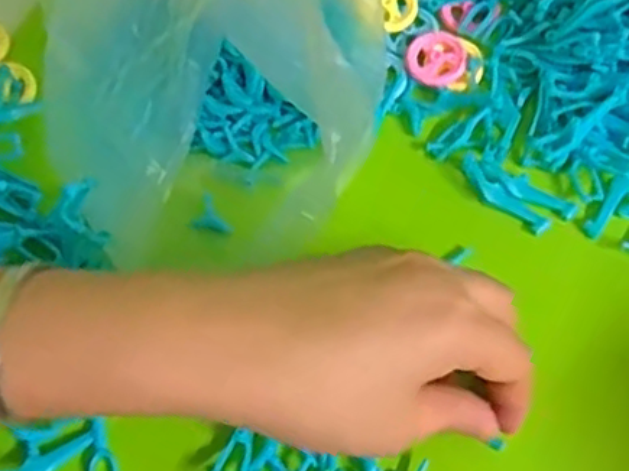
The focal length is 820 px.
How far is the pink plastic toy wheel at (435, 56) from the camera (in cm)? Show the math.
Edges: (404, 59), (468, 59)
True span ≈ 3.2 cm
Apparent span = 468 − 404 = 64 px
Distance = focal length × true span / apparent span = 820 × 3.2 / 64 = 41.0 cm
